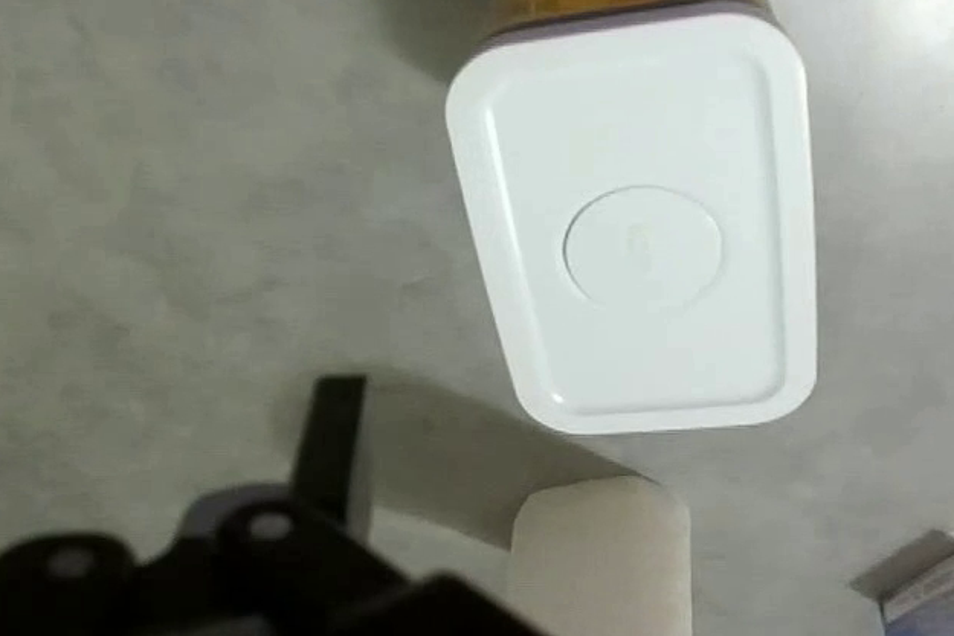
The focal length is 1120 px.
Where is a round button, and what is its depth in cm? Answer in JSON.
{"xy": [644, 235], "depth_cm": 36.1}
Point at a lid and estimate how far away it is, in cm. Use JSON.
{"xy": [631, 128], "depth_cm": 33.7}
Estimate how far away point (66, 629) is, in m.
0.10
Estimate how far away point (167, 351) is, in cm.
65.6
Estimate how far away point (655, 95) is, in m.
0.33
